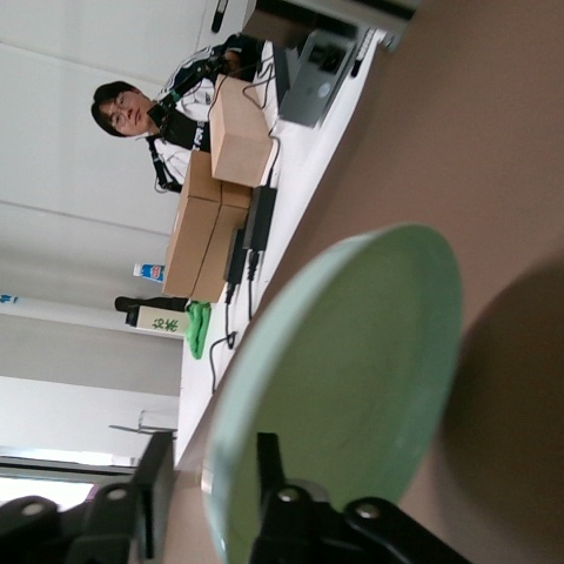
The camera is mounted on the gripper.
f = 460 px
what sideways move puts the gripper in line with the pale green plate seen at [343, 370]?
(1) left by 2 in (2) right by 2 in
=> 2
